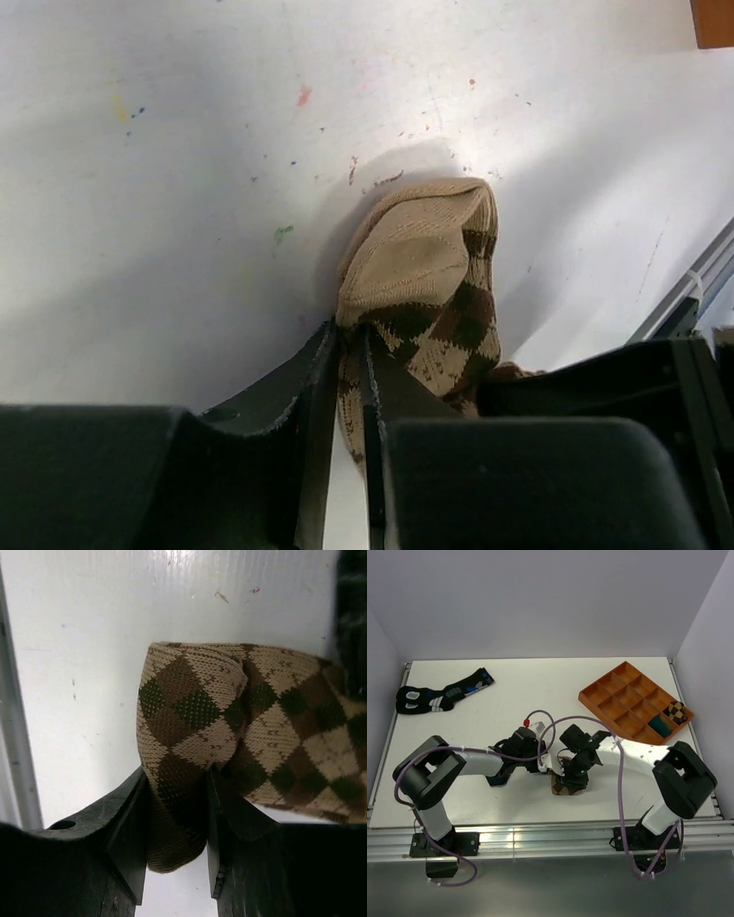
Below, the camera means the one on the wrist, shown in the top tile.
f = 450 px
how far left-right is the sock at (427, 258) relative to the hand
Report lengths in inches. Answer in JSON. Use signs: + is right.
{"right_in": 1}

